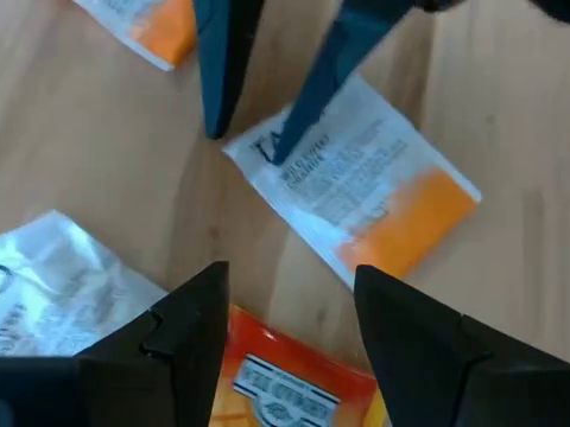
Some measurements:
So how far is the yellow-red sachet at pixel (273,382) from the surface at (500,85) in cm? No need to be exact. Approximately 16cm.
From where this photo was taken, how far away is the yellow-red sachet at pixel (273,382) in cm? No need to be exact. Close to 12cm.
Distance of the surface at (173,218) from the lens in cm? No need to be exact. 14cm from the camera.
